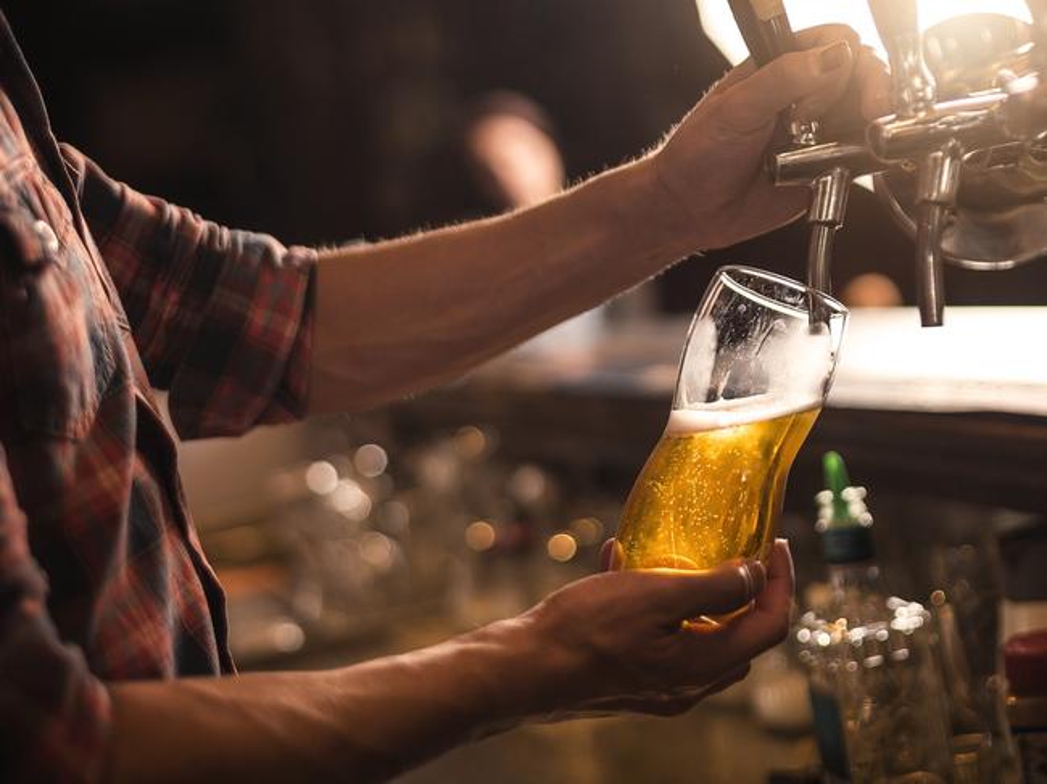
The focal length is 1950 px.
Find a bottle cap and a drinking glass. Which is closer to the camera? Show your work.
Bottle cap: pixel (843, 515), depth ≈ 119.6 cm
Drinking glass: pixel (732, 424), depth ≈ 104.4 cm
Compare the depths: 104.4 < 119.6
Closer to the camera: drinking glass
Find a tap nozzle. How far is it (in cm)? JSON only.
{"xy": [935, 227], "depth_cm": 102.6}
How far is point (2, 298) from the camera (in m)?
1.030
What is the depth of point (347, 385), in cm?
137.9
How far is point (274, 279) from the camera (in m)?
1.348
